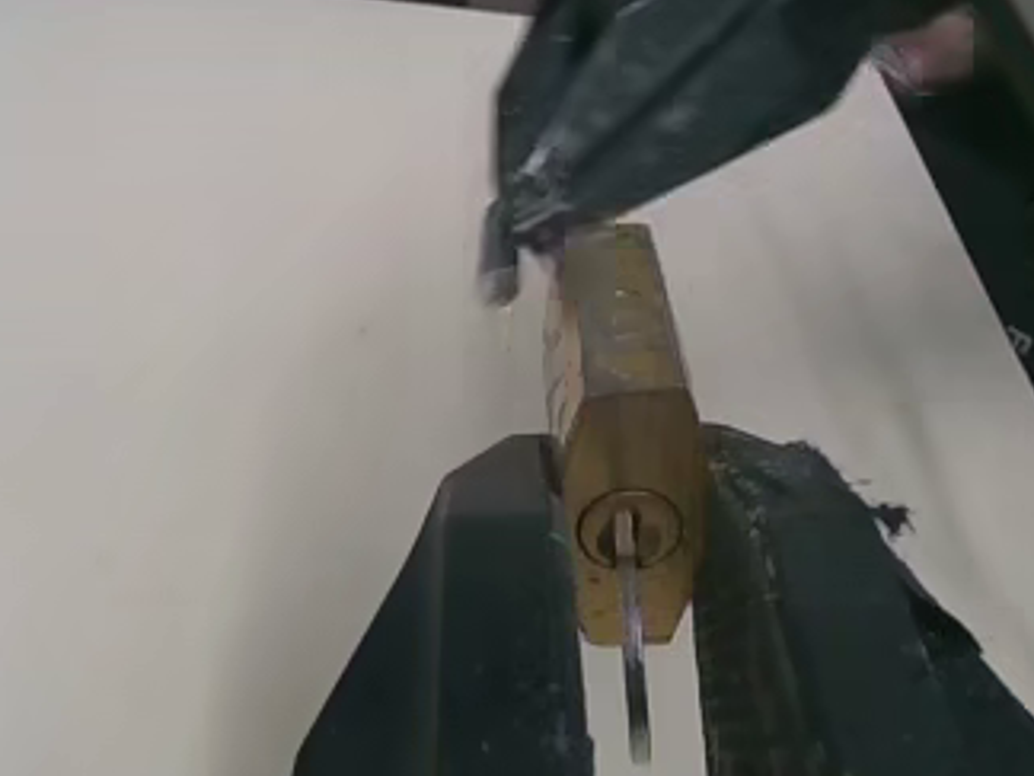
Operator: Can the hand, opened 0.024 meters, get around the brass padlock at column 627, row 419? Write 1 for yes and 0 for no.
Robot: 1
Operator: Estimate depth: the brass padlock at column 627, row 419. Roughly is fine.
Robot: 0.09 meters.
